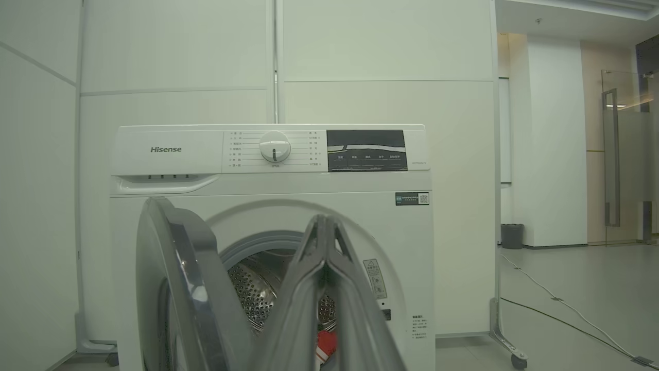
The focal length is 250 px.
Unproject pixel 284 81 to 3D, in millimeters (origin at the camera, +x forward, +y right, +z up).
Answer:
(1053, -180, 495)

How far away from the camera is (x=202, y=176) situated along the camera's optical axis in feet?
1.445

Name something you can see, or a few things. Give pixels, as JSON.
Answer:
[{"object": "door", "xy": [175, 273]}]

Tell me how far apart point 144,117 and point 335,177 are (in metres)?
1.020

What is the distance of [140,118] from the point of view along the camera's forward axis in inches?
40.64

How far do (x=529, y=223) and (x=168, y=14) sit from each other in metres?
3.725

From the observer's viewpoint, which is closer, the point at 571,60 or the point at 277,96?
the point at 277,96

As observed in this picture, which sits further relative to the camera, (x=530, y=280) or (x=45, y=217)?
(x=530, y=280)

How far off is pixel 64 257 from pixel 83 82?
0.725 metres

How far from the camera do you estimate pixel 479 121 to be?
1.062 metres

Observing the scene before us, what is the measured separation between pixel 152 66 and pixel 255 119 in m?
0.486

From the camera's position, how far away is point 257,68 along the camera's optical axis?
3.489 ft

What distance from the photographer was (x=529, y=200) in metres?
2.878

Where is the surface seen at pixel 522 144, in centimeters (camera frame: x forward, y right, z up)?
(292.8, 232.3, 65.5)

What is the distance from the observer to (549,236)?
2.860m

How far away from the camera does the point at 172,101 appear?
1.042 meters

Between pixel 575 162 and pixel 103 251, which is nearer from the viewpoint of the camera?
pixel 103 251

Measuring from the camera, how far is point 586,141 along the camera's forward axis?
9.158ft
